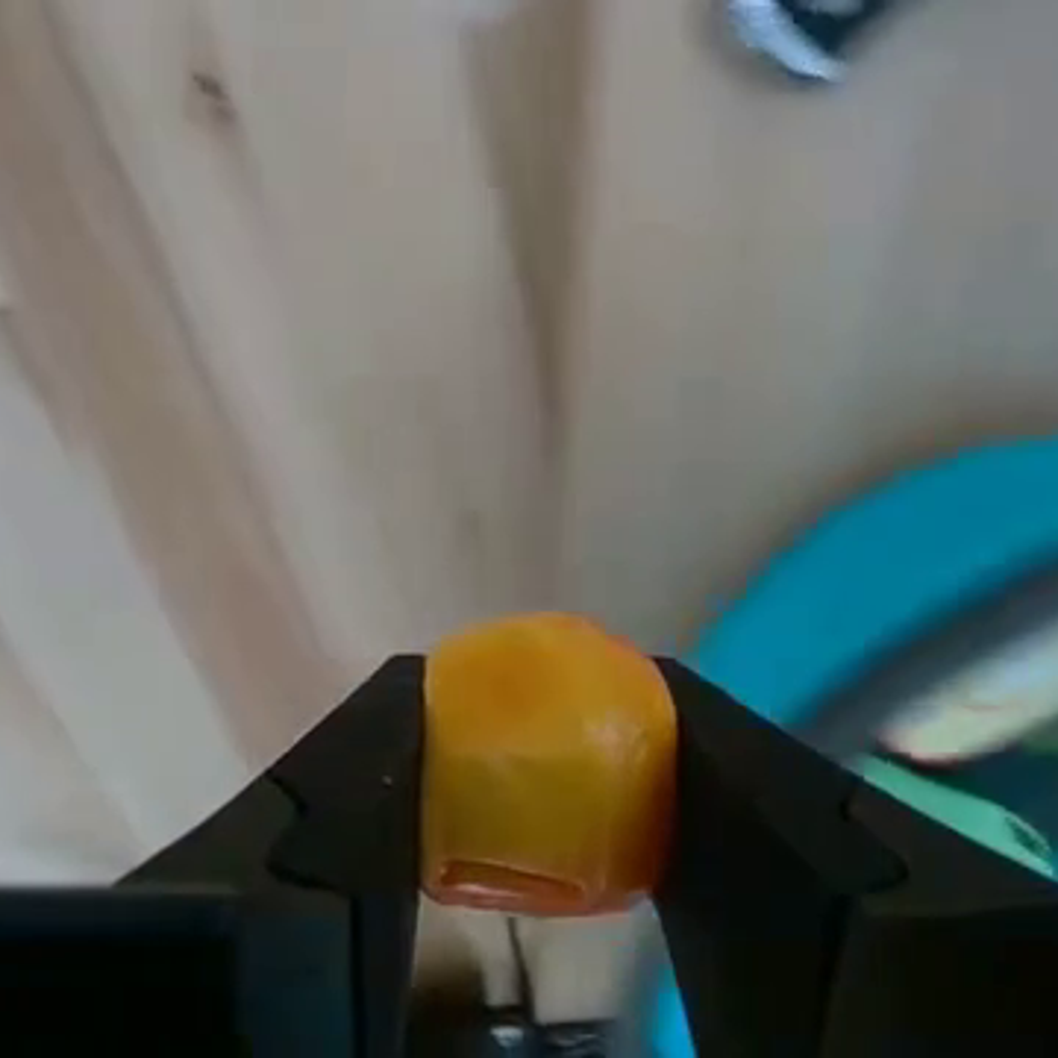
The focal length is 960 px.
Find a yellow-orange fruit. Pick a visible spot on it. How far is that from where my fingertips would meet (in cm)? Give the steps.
Where the fingertips would meet: pixel (534, 694), depth ~ 10.9 cm
Yellow-orange fruit: pixel (548, 730), depth ~ 8.6 cm
Ahead = object depth - fingertip depth = 8.6 - 10.9 = -2.3 cm
Right of the fingertips ~ -0.1 cm
Down from the fingertips ~ -0.1 cm
Total distance = sqrt(ahead**2 + right**2 + down**2) = sqrt((-2.3)**2 + (-0.1)**2 + (-0.1)**2) = 2.3 cm
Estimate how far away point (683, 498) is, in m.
0.20
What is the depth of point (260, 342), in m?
0.22
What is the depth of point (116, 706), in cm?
27.4
